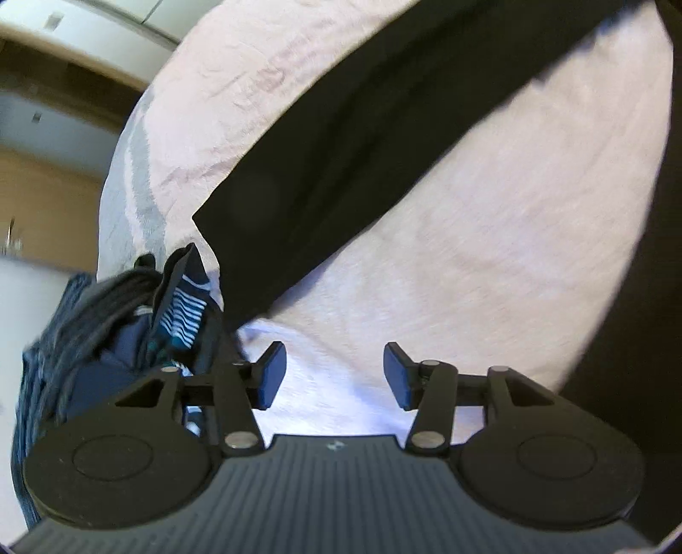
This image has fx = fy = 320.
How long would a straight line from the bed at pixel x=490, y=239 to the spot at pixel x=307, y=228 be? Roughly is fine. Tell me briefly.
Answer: 167 mm
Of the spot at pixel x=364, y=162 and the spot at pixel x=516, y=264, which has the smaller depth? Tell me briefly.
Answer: It's the spot at pixel x=516, y=264.
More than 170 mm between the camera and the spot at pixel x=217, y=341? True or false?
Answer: True
